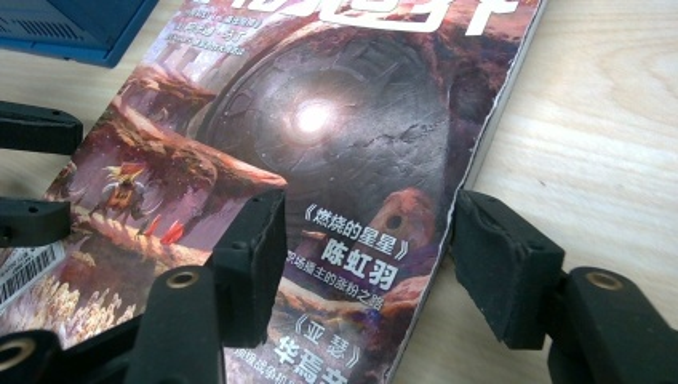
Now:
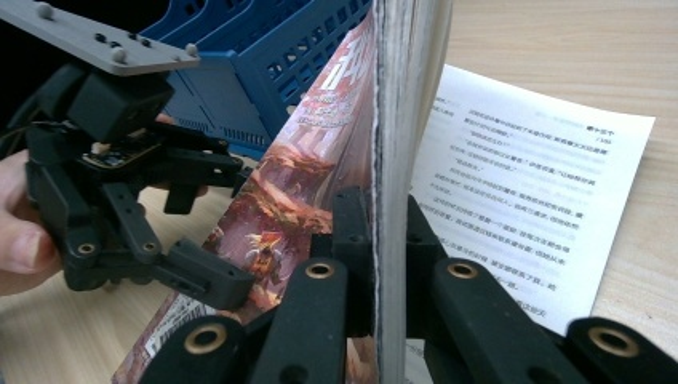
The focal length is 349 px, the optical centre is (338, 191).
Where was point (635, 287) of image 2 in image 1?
[519, 137]
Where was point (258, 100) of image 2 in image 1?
out of view
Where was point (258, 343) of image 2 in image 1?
on the gripper
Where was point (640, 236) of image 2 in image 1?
[531, 70]
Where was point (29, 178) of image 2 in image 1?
out of view
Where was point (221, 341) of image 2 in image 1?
on the gripper
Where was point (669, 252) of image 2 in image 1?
[560, 85]
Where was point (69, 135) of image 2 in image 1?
out of view
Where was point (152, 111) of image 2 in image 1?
out of view
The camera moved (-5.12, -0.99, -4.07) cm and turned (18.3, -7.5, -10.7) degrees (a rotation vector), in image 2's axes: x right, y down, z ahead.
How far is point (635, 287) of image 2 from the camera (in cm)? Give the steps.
Match in image 1: (519, 137)
Lens distortion: small
Corrected for the turn = (519, 137) rotated by (-18.3, 7.5, 10.7) degrees = (583, 292)
Parallax in x = 583 - 635 = -52 px
Pixels from centre = 583 - 338 = 245 px
Depth = (focal length * move right - pixels from centre * move ahead) / parallax = (349 * (-5.12) - 245 * (-4.07)) / (-52) = (-1786.88 - (-997.15)) / (-52) = -789.73 / (-52) = 15.2 cm
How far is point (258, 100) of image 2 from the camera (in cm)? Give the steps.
Match in image 1: out of view, so can't triangulate
Depth ≈ 25.3 cm
